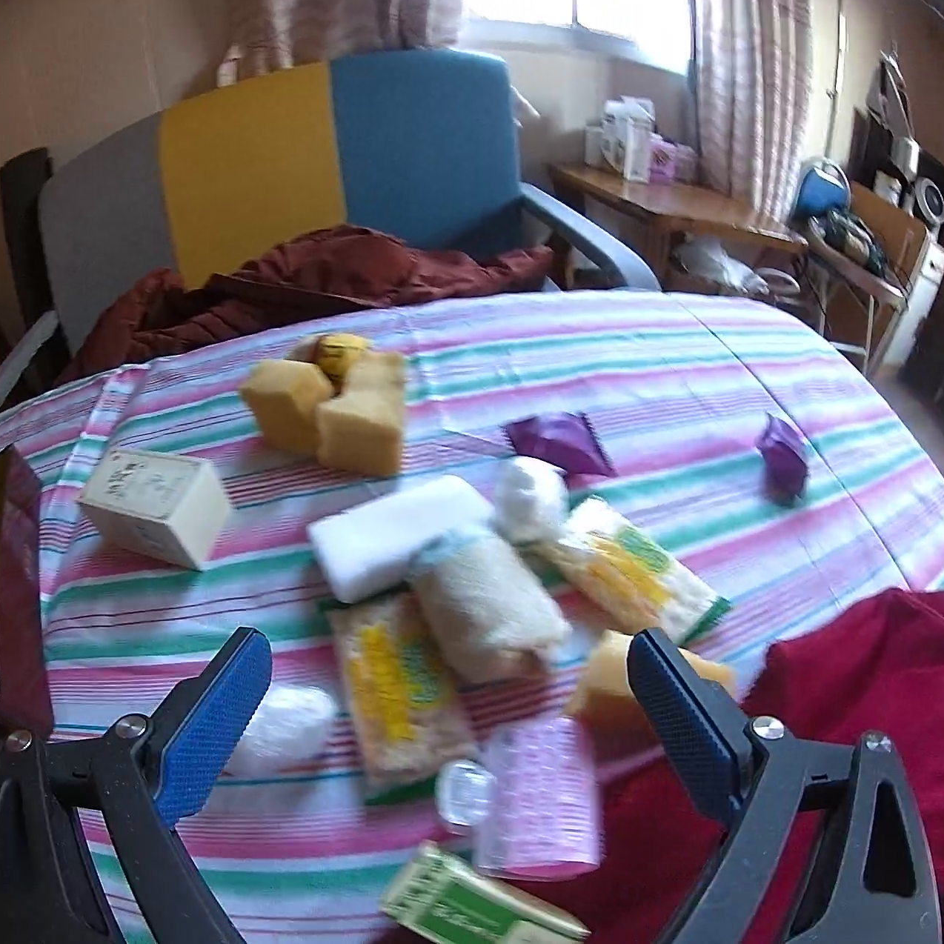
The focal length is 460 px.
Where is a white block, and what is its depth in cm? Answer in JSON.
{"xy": [403, 537], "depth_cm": 23.8}
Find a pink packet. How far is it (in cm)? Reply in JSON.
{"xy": [537, 792], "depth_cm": 14.3}
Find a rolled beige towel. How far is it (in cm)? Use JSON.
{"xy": [481, 603], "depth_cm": 19.5}
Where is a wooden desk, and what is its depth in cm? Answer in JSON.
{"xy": [673, 202], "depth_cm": 76.1}
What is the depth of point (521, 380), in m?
0.368
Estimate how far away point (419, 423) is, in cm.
33.8
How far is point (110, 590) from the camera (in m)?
0.244
